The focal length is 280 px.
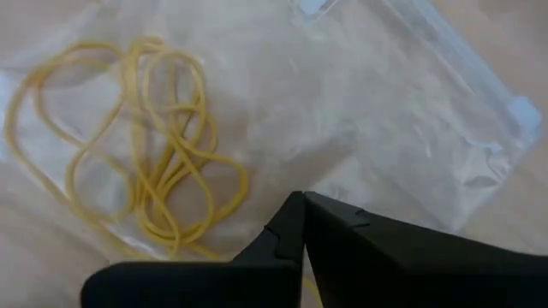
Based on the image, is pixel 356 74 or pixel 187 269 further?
pixel 356 74

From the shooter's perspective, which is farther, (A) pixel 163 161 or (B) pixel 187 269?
(A) pixel 163 161

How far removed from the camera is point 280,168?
0.108 m

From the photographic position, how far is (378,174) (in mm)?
113

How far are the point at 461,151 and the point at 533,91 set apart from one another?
4.4 cm

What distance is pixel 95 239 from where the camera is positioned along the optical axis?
0.100 metres

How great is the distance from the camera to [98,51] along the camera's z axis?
4.00 inches

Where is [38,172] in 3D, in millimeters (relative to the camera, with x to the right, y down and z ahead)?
(-85, 6, 99)

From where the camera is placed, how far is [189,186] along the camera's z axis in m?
0.105

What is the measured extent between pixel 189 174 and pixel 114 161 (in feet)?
0.090

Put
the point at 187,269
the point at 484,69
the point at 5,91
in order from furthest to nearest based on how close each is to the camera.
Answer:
the point at 484,69
the point at 5,91
the point at 187,269

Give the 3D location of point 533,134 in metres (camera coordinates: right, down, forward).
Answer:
(0.113, -0.010, 0.121)

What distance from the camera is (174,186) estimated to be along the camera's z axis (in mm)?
104

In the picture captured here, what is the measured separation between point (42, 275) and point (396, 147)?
0.465 ft

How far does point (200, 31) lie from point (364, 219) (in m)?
0.090

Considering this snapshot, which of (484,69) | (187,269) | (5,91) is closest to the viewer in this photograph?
(187,269)

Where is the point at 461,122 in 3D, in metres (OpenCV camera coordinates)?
(0.079, -0.014, 0.117)

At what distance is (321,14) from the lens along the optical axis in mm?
111

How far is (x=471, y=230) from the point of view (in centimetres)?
11.7

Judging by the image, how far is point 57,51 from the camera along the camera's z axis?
0.100 meters

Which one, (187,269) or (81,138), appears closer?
(187,269)

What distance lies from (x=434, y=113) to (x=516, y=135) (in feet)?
0.130

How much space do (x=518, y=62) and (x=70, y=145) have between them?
18.6cm
